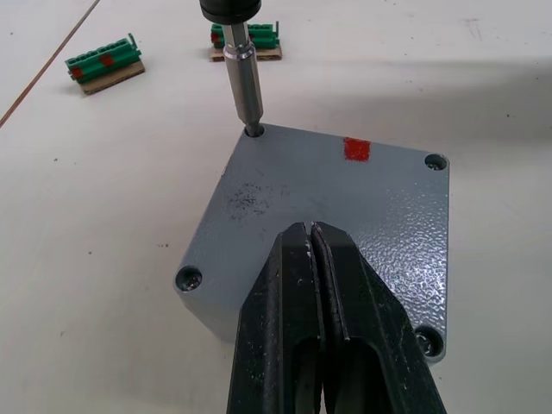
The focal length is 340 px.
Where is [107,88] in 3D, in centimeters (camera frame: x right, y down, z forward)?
(-11.2, -7.8, 22.2)

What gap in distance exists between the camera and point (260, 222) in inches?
4.14

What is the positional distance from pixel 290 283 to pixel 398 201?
57mm

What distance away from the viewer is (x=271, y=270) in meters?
0.076

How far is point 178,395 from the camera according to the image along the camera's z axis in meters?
0.125

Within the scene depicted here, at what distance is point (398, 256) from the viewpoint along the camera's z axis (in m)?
0.099

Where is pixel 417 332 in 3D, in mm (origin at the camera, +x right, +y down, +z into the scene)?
(38, 34, 89)

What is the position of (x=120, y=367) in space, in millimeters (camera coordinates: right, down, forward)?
(-60, 63, 130)

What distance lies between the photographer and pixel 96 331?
0.137m

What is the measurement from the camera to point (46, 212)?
0.558 ft

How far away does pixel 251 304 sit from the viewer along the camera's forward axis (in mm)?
67

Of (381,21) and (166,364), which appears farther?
(381,21)

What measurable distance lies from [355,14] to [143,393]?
0.289 metres

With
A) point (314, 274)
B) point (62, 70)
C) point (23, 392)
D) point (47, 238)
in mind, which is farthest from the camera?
point (62, 70)

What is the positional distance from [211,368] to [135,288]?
1.91 inches

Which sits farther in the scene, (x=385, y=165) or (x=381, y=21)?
(x=381, y=21)

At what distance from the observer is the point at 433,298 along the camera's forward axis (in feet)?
0.301

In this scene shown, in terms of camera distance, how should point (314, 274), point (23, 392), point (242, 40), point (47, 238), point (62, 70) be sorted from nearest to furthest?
point (314, 274), point (242, 40), point (23, 392), point (47, 238), point (62, 70)

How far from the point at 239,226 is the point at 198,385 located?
0.067m

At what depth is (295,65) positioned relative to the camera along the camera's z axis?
9.10 inches

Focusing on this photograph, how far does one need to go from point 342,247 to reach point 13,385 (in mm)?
138

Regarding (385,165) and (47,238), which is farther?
(47,238)

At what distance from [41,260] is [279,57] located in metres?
0.187
